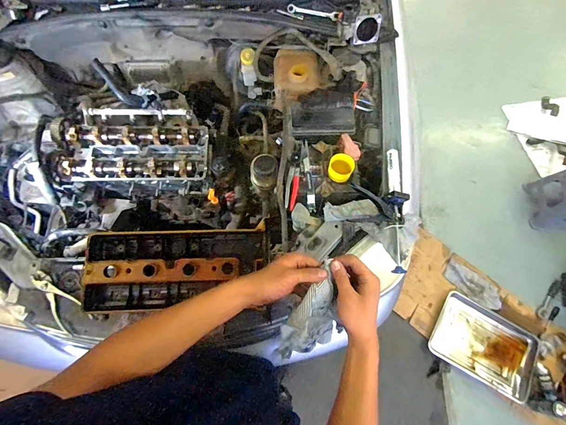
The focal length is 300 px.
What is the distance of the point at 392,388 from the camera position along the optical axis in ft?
4.98

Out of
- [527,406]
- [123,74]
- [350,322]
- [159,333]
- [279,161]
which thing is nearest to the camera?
[159,333]

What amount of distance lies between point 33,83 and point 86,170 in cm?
38.9

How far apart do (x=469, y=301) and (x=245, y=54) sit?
5.298 feet

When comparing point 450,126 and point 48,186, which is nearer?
point 48,186

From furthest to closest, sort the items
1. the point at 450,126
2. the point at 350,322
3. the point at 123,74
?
the point at 450,126 → the point at 123,74 → the point at 350,322

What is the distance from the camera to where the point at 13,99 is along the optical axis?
0.96 m

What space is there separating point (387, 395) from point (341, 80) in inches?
58.50

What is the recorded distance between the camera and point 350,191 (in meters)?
0.89

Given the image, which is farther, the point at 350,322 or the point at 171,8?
the point at 171,8

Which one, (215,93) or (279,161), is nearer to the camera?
(279,161)

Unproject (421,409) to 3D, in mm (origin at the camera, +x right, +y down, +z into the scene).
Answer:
(679, 963, 1489)

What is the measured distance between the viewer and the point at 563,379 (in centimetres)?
147.5

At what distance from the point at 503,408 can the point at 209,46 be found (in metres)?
2.10

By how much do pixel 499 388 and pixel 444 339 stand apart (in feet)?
1.04

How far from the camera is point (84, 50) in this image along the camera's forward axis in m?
1.08

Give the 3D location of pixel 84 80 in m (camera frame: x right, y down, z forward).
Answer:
(-0.764, -0.508, 1.169)

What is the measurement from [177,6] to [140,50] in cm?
27.3

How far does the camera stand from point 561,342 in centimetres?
152.6

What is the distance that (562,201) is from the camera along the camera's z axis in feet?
5.83

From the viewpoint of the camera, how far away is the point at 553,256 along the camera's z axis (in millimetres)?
1843

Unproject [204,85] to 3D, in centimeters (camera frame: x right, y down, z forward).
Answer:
(-33.3, -53.8, 128.7)

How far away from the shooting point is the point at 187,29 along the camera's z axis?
3.336 feet
